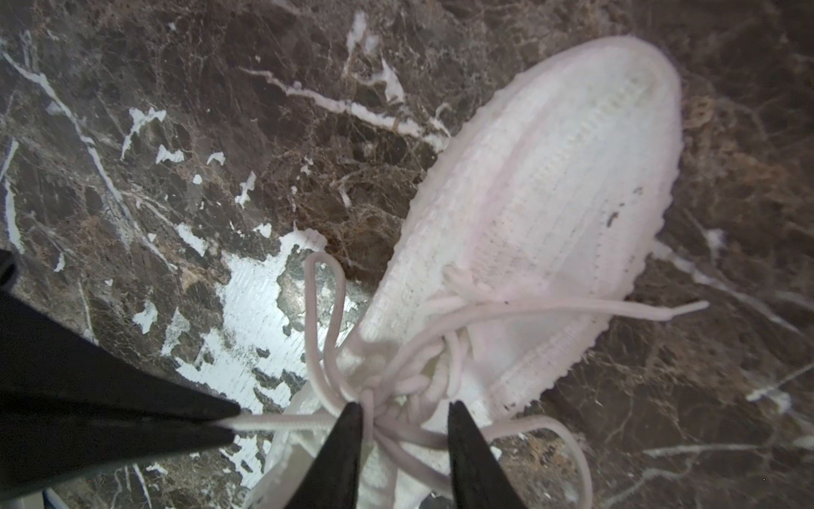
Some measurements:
<question>Estimate depth: the white shoe. Answer in centimeters. Return JSON.</question>
<answer>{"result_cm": 10.7}</answer>
<question>Is the tool tip left of the white shoe? Return JSON.</question>
<answer>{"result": true}</answer>
<question>Give the vertical distance between the gripper's pointing direction and the white shoe in the hand-mounted camera view. Answer in centimeters. Return JSON. Use signs: + is down.</question>
<answer>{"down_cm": -5.0}</answer>
